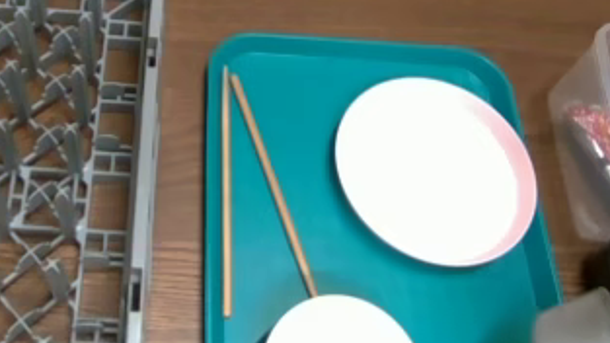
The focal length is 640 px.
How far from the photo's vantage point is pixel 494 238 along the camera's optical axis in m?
0.588

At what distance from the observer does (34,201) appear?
48.9 centimetres

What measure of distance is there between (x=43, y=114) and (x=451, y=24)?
0.433m

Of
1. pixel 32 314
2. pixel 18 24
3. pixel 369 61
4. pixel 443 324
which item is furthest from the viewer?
pixel 369 61

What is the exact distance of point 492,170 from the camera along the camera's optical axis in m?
0.623

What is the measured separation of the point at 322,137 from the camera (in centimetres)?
60.5

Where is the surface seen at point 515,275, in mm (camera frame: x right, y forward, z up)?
(181, 597, -91)

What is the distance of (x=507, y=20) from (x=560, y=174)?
18.3cm

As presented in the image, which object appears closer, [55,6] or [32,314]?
[32,314]

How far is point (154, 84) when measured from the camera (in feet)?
1.538

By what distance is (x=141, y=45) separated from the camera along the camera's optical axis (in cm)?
57.9

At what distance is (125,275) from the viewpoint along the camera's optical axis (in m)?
0.420

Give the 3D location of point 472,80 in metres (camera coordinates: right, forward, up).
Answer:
(0.165, 0.678, 0.092)

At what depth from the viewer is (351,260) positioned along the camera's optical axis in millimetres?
561

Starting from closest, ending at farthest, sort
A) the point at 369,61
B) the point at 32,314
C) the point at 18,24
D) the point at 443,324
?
the point at 32,314 → the point at 18,24 → the point at 443,324 → the point at 369,61

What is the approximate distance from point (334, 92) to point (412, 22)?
5.13 inches

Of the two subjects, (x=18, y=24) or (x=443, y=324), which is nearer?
(x=18, y=24)

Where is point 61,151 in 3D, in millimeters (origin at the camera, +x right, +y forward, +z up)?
(-208, 516, 17)

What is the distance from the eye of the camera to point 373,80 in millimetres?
647

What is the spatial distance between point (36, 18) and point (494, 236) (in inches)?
18.07

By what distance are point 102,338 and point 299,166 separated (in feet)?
0.755

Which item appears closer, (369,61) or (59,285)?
(59,285)
